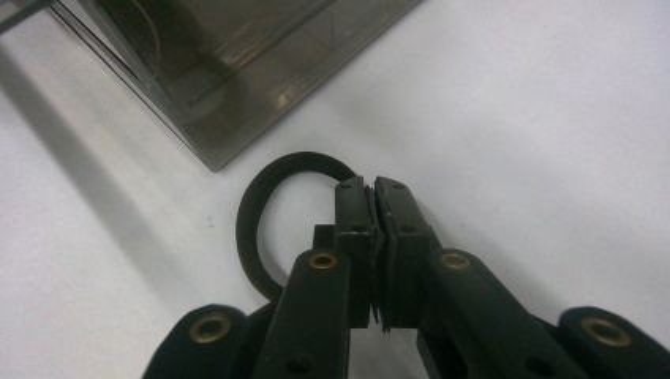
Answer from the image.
### Distance from camera: which is greater, pixel (41, 248) or pixel (482, 280)?
Pixel (41, 248)

### What's the depth of pixel (489, 172) in this frame?
12 cm

### is pixel (610, 188) further away than 18 cm from cam
No

### Report the depth value at pixel (128, 319).
11 cm

### How far is pixel (492, 247) from me, looking through this camera?
11 cm

### I'd like the distance from the camera to pixel (259, 163).
12 cm

### How far off is pixel (492, 247) from pixel (489, 172)?
3 cm

